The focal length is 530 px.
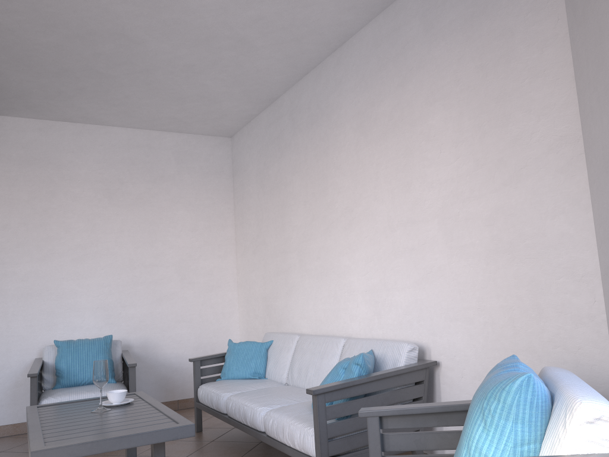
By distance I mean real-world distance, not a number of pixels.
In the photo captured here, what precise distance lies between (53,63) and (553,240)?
143 inches

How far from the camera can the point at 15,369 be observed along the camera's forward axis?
15.4ft

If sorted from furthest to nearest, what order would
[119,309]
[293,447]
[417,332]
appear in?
[119,309], [417,332], [293,447]

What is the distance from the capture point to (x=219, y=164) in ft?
19.4

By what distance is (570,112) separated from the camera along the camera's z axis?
2303 mm

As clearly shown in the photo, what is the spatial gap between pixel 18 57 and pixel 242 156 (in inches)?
94.0

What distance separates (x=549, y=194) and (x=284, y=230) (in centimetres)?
272

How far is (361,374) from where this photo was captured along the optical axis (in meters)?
2.81

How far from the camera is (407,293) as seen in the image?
3258 mm

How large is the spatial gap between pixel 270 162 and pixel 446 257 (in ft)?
8.26

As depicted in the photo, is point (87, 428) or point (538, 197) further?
point (87, 428)

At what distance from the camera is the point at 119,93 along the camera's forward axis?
4595mm

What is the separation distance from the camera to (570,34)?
7.50 feet

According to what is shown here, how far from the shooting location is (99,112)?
16.4 ft

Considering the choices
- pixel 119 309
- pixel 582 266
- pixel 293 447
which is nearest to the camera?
pixel 582 266

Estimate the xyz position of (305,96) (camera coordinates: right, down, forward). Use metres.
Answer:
(0.01, -1.11, 4.45)

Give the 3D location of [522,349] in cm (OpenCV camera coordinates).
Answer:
(104, 58, 251)

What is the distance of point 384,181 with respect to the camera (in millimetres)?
3475

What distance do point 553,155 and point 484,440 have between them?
4.80ft

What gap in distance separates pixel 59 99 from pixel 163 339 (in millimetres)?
2481

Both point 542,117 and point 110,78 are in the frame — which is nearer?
point 542,117

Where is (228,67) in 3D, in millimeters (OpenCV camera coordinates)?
(-610, -1285, 4211)
